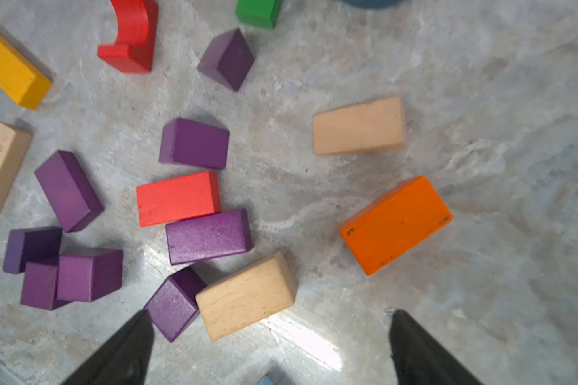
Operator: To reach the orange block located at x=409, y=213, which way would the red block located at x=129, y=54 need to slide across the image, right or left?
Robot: right
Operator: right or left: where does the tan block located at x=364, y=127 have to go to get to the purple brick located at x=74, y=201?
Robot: left
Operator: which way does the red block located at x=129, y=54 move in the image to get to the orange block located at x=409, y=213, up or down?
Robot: down
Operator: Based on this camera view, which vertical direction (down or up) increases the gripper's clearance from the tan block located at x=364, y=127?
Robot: down
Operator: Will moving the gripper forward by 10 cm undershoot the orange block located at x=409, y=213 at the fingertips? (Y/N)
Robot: N
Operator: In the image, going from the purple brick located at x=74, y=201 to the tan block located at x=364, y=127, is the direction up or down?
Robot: up
